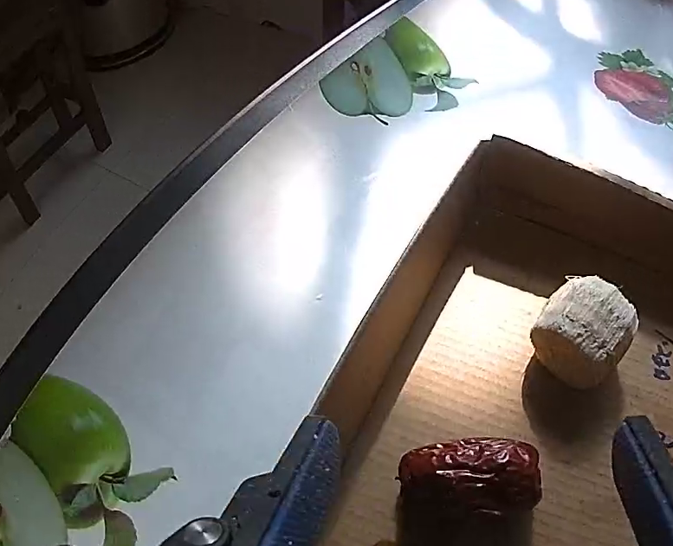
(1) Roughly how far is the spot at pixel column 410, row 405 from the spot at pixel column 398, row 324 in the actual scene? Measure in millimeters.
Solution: about 29 millimeters
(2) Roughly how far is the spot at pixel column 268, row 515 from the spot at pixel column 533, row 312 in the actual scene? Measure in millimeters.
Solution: about 149 millimeters
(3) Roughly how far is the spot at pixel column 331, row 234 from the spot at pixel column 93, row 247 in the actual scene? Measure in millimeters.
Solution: about 1165 millimeters
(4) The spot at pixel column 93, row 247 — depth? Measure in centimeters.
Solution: about 121.8 centimeters
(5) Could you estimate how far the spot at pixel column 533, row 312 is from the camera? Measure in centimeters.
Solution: about 19.9 centimeters
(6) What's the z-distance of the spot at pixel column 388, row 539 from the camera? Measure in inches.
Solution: about 6.1 inches
